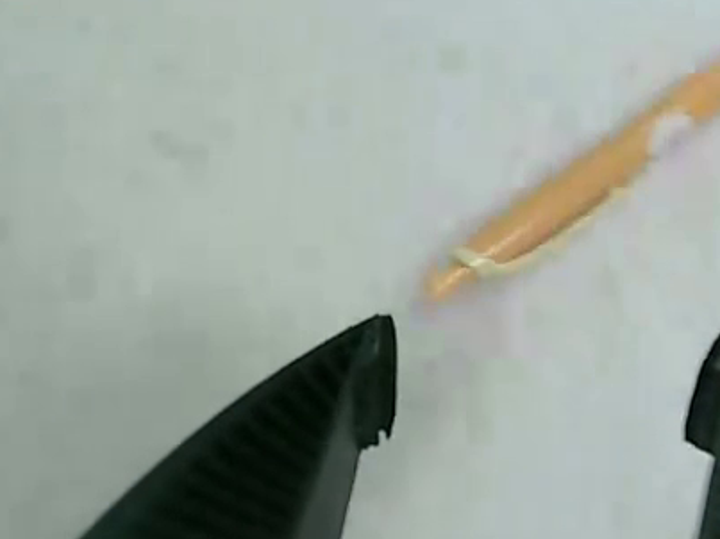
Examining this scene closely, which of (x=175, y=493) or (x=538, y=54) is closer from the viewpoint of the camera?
(x=175, y=493)

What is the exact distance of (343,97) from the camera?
0.708 feet

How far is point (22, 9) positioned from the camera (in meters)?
0.228

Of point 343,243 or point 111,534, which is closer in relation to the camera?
point 111,534

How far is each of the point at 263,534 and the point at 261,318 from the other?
105 millimetres

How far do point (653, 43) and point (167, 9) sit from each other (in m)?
0.136

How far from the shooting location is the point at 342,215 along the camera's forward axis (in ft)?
0.672

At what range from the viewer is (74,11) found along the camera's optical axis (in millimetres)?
227

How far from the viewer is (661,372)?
188 mm

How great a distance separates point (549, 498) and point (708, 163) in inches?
3.92

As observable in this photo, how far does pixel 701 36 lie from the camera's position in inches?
8.72

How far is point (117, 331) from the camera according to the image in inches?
7.81

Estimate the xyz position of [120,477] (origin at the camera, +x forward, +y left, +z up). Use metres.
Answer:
(0.188, 0.052, -0.046)

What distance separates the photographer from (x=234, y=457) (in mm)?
104

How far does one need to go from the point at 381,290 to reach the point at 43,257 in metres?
0.082

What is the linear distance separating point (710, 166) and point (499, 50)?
66 mm

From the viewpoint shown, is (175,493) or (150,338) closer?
(175,493)

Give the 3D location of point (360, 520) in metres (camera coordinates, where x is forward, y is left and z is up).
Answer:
(0.182, 0.000, -0.056)

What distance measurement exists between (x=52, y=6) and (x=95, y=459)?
122 mm

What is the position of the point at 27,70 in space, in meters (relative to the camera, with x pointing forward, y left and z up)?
(0.222, 0.086, 0.052)

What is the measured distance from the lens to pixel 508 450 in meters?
0.184
